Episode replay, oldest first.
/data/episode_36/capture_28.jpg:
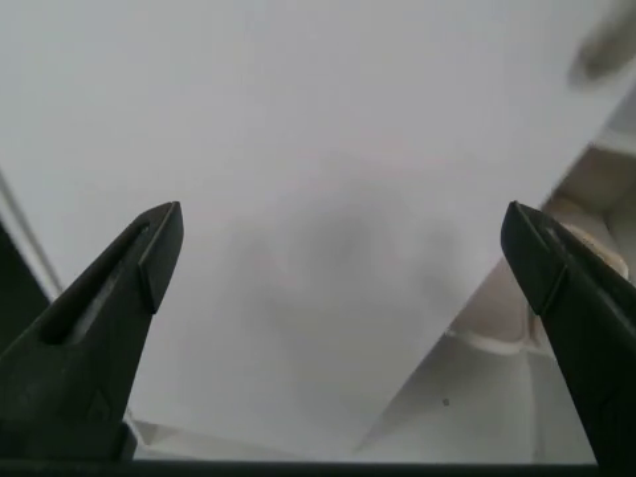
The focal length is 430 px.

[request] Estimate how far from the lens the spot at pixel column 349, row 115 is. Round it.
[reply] 21 centimeters
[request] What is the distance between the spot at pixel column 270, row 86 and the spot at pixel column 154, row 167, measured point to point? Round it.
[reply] 9 centimeters
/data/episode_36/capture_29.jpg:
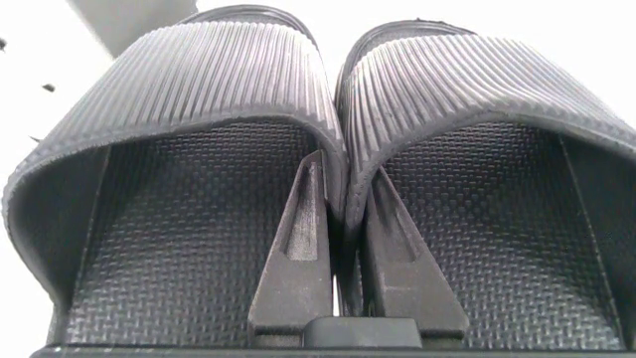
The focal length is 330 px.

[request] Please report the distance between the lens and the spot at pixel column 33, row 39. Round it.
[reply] 37 centimeters
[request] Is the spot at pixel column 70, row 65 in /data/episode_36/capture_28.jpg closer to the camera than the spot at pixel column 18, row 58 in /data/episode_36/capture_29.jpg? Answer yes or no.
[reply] yes
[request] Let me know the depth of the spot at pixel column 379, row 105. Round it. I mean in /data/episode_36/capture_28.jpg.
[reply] 21 centimeters
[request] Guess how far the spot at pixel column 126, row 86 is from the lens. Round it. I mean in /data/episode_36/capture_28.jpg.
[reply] 22 centimeters
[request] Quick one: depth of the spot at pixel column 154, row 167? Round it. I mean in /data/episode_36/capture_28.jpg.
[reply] 25 centimeters
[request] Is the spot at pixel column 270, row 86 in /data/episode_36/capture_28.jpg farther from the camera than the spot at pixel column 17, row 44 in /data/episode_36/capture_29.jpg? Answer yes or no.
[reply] no
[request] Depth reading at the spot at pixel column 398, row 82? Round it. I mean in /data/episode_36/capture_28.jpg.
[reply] 20 centimeters
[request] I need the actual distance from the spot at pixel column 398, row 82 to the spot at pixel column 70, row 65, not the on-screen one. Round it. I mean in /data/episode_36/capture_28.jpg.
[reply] 16 centimeters
